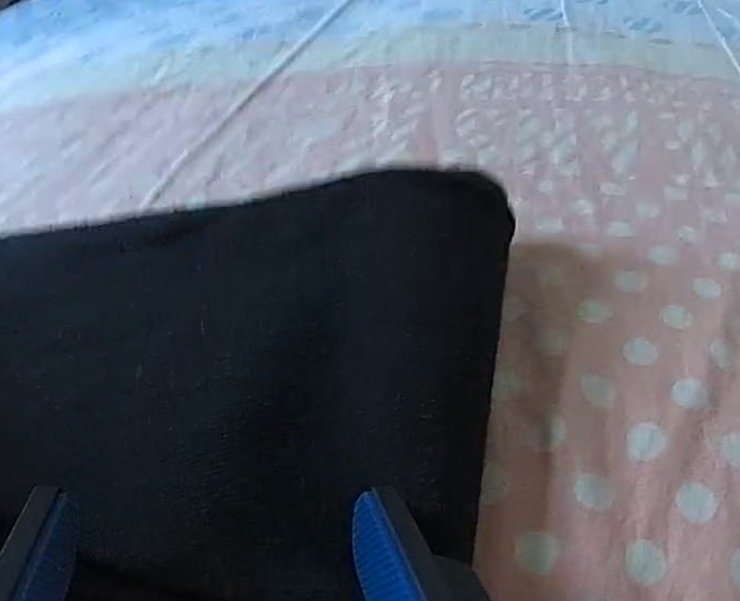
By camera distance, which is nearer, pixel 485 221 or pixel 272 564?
pixel 272 564

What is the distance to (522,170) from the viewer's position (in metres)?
0.26

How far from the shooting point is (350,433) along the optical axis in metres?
0.14

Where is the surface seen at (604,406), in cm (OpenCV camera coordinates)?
(5.9, 2.5, 15.6)

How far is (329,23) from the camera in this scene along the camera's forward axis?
1.587 ft

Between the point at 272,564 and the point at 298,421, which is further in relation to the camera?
the point at 298,421

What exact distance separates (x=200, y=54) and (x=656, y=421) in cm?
43.0

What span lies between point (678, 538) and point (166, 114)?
1.199 feet

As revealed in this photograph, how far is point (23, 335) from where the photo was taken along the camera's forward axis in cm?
18.6

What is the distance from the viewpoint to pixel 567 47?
38.6cm

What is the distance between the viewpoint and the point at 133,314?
18.0 centimetres

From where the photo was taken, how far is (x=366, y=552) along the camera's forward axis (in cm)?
10.4

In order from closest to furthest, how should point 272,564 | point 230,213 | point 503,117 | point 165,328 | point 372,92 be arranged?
point 272,564 → point 165,328 → point 230,213 → point 503,117 → point 372,92

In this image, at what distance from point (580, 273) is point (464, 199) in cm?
4.7

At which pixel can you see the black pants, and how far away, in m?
[203, 362], 0.159 m

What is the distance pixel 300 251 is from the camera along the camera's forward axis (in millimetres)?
178

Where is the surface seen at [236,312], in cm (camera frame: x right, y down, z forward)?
(-3.4, 0.3, 16.8)

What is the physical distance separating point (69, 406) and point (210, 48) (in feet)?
1.28
